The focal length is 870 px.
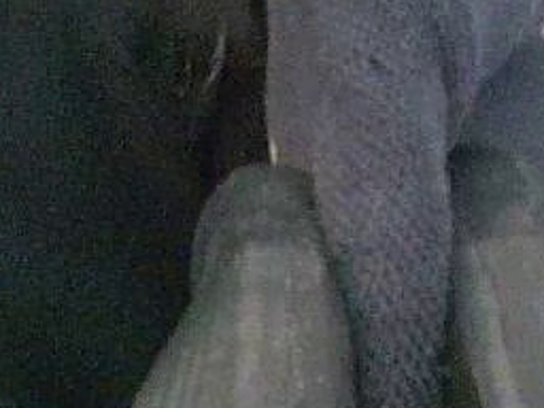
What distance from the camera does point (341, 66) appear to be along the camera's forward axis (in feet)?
0.25

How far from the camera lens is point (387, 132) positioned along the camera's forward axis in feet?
0.24

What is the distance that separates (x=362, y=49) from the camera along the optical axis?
0.08 meters

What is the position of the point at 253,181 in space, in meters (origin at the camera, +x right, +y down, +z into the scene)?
(-0.002, -0.002, 0.079)

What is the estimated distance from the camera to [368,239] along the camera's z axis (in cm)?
6.9

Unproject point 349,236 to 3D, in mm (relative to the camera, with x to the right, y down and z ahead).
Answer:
(6, 3, 70)

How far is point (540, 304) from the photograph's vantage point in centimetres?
6.2

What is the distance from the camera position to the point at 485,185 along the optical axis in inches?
2.96

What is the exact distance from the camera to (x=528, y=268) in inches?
2.56

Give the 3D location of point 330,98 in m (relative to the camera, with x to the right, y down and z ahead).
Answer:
(0.005, -0.009, 0.075)

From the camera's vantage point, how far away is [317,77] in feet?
0.26

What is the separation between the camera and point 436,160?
73 mm
